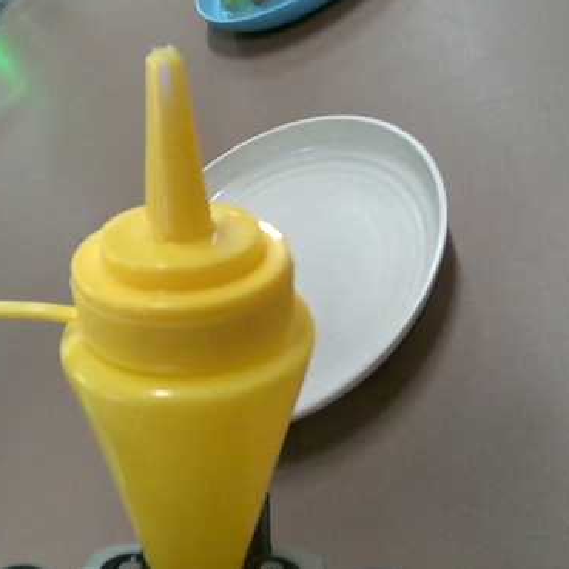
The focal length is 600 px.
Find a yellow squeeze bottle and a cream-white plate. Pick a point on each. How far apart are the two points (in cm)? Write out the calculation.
Yellow squeeze bottle: at (187, 346), depth ~ 8.3 cm
Cream-white plate: at (349, 187), depth ~ 33.7 cm
Gap in the image plane ~ 9.6 cm
Depth gap = 33.7 - 8.3 = 25.4 cm
Total distance = sqrt(gap in the image plane**2 + depth gap**2) = sqrt(9.6**2 + 25.4**2) = 27.2 cm
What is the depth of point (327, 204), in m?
0.340
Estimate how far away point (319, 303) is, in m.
0.303
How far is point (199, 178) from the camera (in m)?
0.087
